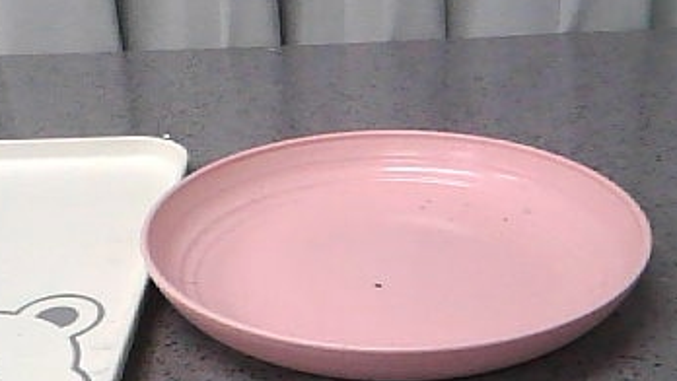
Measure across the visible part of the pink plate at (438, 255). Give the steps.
Actual size: about 18.5 cm
Opposite edges: (146, 255), (650, 255)
Size in the image = 650 - 146 = 504 px
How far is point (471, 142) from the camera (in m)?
0.46
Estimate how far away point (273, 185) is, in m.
0.45
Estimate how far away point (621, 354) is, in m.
0.34
